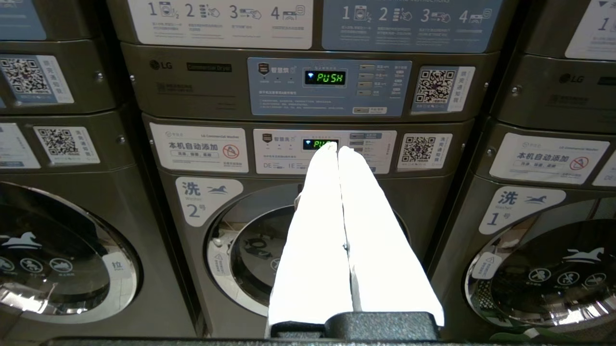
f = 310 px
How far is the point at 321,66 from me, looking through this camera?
536 millimeters.
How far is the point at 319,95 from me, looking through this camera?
567 millimeters.
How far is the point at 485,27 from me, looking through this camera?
515 millimeters.
